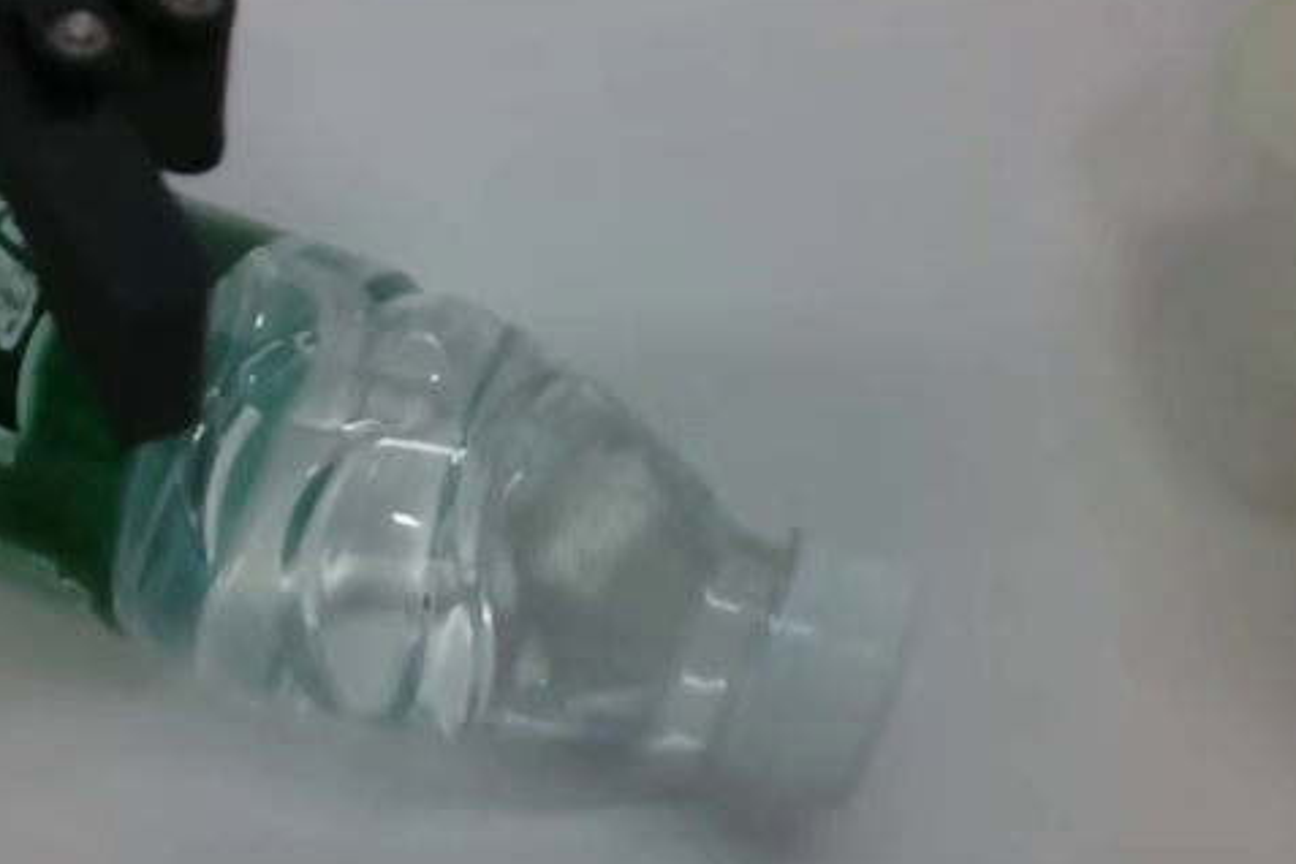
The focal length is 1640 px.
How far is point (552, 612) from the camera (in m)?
0.202
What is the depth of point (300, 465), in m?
0.199
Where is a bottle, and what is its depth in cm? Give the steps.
Location: (411, 525)
Opposite edges: (185, 656), (348, 256)
Apparent span = √((348 - 185)² + (656 - 256)²) = 432 px
Physical span ≈ 5.6 cm
Distance from the camera = focal length · physical span / apparent span = 1640 · 5.6 / 432 = 21.3 cm
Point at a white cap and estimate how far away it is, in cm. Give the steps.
Location: (805, 721)
Opposite edges: (770, 797), (873, 564)
Apparent span = √((873 - 770)² + (797 - 564)²) = 255 px
Physical span ≈ 3.3 cm
Distance from the camera = focal length · physical span / apparent span = 1640 · 3.3 / 255 = 21.2 cm
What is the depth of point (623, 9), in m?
0.338
